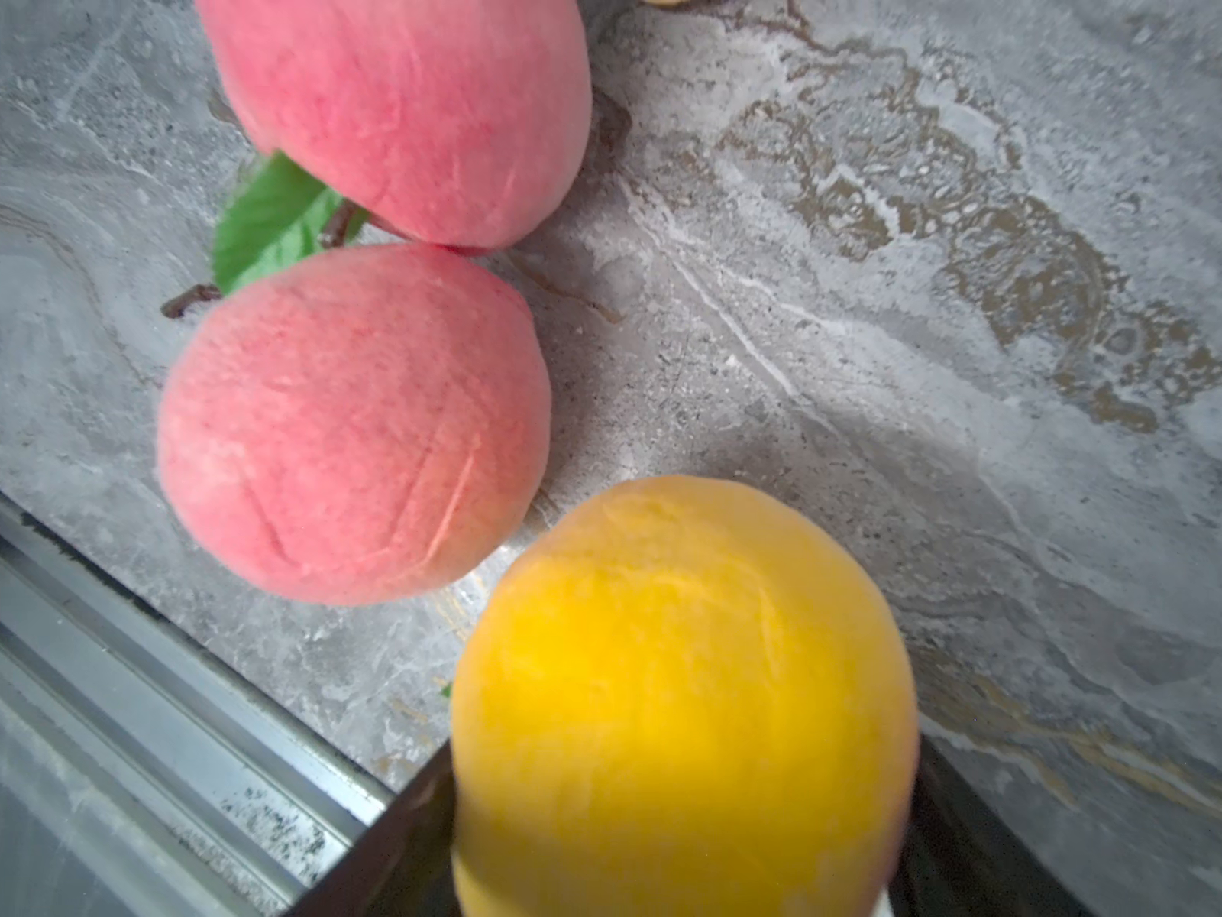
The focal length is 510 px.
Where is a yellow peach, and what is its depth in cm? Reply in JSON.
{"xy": [683, 691], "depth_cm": 6.6}
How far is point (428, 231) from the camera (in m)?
0.11
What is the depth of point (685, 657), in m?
0.07
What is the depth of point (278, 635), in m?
0.17
